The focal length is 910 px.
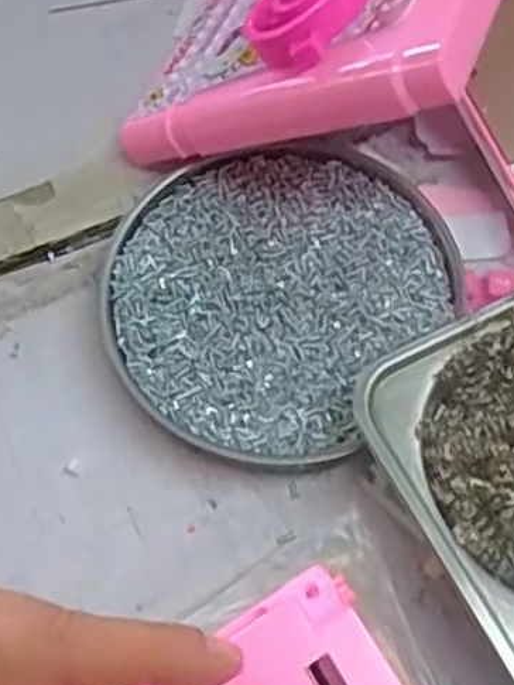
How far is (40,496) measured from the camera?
13.38 inches

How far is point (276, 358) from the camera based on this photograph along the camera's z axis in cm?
34.9

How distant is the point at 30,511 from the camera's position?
33.8cm

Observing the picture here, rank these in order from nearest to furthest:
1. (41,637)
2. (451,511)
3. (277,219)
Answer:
(41,637) < (451,511) < (277,219)

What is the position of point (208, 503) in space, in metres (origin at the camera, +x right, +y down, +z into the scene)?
(-0.018, 0.058, 0.339)

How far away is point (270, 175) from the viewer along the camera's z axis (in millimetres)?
376

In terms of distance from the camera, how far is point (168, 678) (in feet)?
0.780

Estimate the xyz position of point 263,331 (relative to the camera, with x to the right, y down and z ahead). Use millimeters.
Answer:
(2, -5, 355)

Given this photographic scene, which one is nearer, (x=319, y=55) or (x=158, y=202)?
(x=319, y=55)

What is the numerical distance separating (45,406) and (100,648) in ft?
0.460

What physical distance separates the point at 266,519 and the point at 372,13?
0.595 feet

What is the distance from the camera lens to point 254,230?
1.209 feet

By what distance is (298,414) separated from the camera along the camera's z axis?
1.104ft

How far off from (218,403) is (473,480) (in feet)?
0.320

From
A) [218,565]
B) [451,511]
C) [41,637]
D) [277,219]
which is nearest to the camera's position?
[41,637]

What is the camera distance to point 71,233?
0.384 metres

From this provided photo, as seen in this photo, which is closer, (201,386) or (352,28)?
(352,28)

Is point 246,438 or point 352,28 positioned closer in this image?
point 352,28

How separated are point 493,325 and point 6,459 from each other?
0.608ft

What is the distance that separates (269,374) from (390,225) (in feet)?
0.257

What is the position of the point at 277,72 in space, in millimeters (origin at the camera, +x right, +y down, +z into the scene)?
(7, -95, 314)

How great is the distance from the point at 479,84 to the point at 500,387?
0.440 feet

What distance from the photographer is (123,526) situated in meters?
0.336
